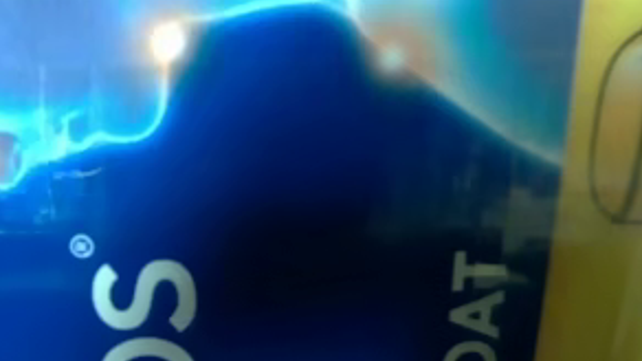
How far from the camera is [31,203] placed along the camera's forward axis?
5.1cm

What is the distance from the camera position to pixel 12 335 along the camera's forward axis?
0.177 ft

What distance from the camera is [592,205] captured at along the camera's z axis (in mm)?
56

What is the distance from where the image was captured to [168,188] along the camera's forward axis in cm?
5.2

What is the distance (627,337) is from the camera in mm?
61

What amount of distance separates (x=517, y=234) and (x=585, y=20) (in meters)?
0.016

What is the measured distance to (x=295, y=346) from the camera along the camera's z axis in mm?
57

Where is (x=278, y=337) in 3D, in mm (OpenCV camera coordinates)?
(-4, 13, 56)

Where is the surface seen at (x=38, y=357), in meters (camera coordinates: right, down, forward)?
(-0.023, 0.014, 0.055)

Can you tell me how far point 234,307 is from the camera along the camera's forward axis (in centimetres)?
5.5

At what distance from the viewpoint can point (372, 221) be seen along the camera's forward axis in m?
0.054

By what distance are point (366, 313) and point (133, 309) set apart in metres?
0.018

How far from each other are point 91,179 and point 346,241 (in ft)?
0.064

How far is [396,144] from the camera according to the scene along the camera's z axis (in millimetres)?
53

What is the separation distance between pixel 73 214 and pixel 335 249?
0.020 metres

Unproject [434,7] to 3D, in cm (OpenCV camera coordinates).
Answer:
(0.7, -1.2, 5.0)
